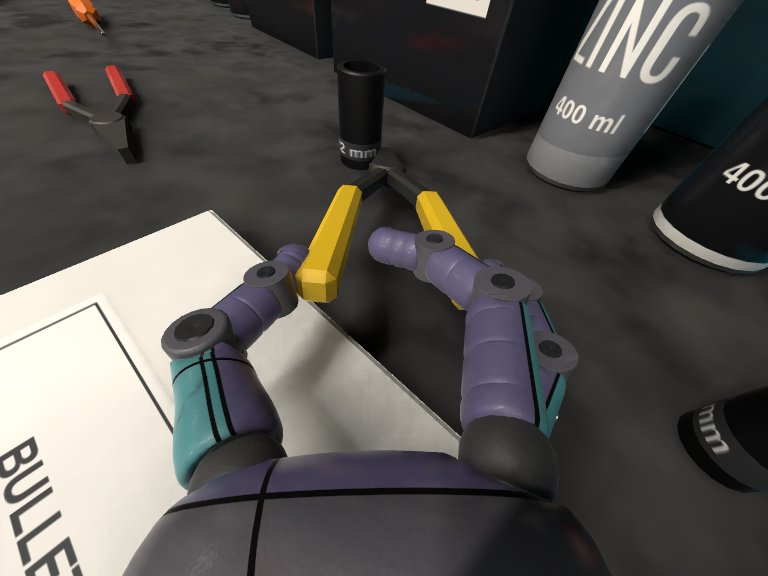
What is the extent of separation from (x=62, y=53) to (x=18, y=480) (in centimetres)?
49.6

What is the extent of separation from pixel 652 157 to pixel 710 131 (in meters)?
0.087

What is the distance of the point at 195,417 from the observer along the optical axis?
0.046 meters

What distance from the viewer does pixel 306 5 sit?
0.363 meters

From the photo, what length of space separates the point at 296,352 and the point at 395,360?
0.143 feet

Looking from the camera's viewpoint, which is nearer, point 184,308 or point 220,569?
point 220,569

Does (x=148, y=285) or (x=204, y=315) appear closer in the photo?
(x=204, y=315)

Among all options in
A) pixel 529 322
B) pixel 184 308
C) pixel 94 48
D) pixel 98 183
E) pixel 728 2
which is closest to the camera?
pixel 529 322

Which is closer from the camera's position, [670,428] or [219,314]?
[219,314]

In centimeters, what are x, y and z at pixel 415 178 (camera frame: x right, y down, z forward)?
(2.4, -8.4, 22.1)

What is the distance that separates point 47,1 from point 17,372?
0.783 meters

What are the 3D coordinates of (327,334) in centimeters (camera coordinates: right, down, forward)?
(-2.1, 1.7, 10.8)

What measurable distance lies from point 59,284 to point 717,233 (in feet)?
1.073

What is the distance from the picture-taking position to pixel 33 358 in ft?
0.308

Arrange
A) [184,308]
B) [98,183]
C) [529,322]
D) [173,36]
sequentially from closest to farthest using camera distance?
[529,322] → [184,308] → [98,183] → [173,36]

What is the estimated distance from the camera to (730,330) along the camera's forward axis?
0.495 ft

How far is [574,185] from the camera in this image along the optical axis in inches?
8.67

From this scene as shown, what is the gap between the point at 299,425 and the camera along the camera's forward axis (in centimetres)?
8.8

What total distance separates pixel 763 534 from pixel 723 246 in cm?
14.7

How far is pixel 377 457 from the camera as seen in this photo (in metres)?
0.036

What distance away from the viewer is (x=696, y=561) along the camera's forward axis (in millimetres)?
91

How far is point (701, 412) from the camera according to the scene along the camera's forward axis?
11.0 cm

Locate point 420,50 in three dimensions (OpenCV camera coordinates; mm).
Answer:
(34, -221, 268)
